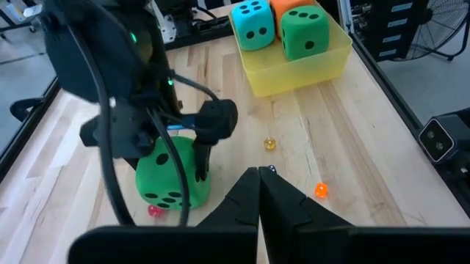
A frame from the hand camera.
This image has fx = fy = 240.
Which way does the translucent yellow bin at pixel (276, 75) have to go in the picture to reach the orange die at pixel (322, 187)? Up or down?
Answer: Down
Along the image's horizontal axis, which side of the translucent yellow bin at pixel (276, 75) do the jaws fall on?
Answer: Left
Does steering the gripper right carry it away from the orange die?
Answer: No
